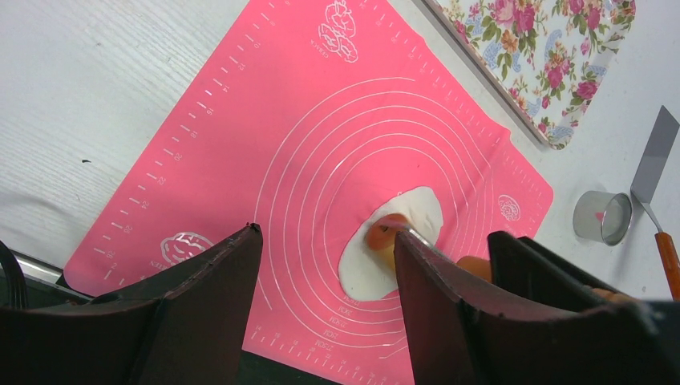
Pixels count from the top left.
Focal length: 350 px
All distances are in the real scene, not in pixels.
Query: Let me check the distance from the spot at (223, 249) to the spot at (263, 76). Tell me briefly.
Result: Around 6.9 inches, point to point.
Query: distance from camera to the spot at (100, 66)? Tell me briefly.
Result: Depth: 8.2 inches.
Query: What's the depth of the spot at (358, 297) in this frame? Tell me briefly.
Result: 12.5 inches from the camera.
Query: Depth to the spot at (263, 76), please. Tell me briefly.
Result: Its depth is about 9.9 inches.
Query: Estimate the camera's range to the spot at (625, 120). Tell me briefly.
Result: Close to 18.6 inches.
Query: Compute the depth of the spot at (590, 263) in camera coordinates. Tell me briefly.
Result: Around 19.3 inches.
Query: Which is closer to where the photo was taken from, the spot at (427, 241) or the spot at (223, 249)? Tell me briefly.
Result: the spot at (223, 249)
Query: How far is the spot at (358, 297) located from the spot at (100, 66)? Tell me briefly.
Result: The distance is about 10.3 inches.
